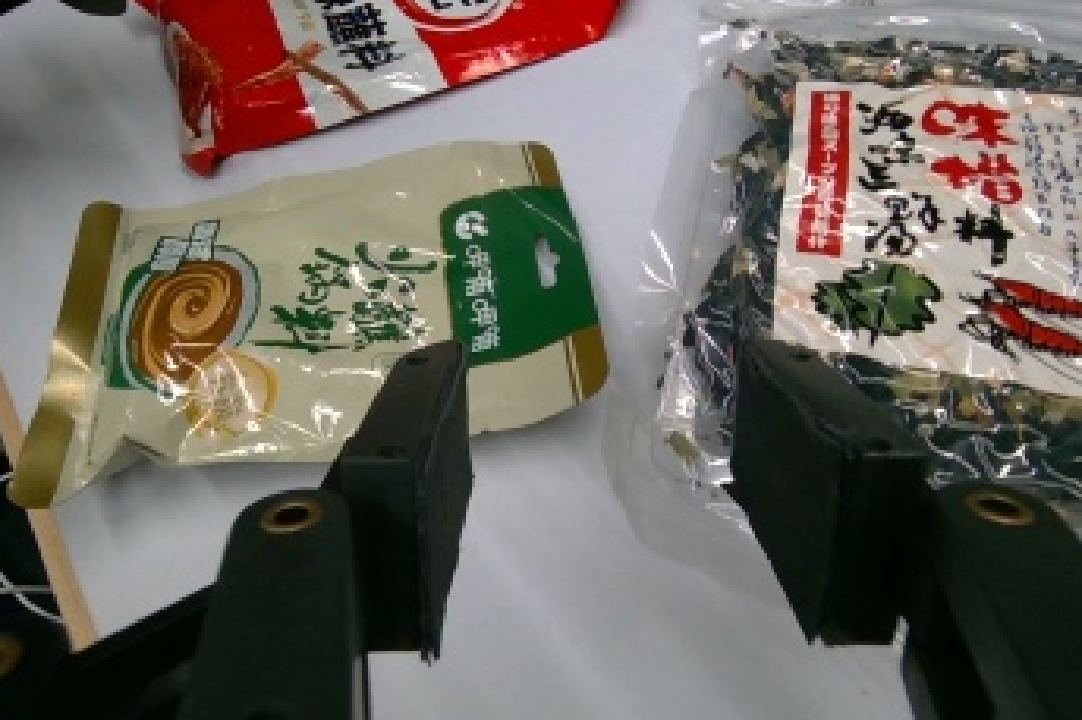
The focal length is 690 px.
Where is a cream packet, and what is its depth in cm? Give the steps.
Position in the image: (306, 303)
Endpoints: (52, 358), (585, 268)
Size in the image = √((585 − 52)² + (358 − 268)²) = 541 px
Actual size ≈ 17.7 cm
Distance from the camera = focal length × actual size / size in the image = 690 × 17.7 / 541 = 22.6 cm
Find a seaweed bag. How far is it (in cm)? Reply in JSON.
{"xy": [967, 234], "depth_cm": 20.9}
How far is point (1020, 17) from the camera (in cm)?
26.6
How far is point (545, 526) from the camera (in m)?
0.194
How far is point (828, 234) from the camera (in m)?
0.214
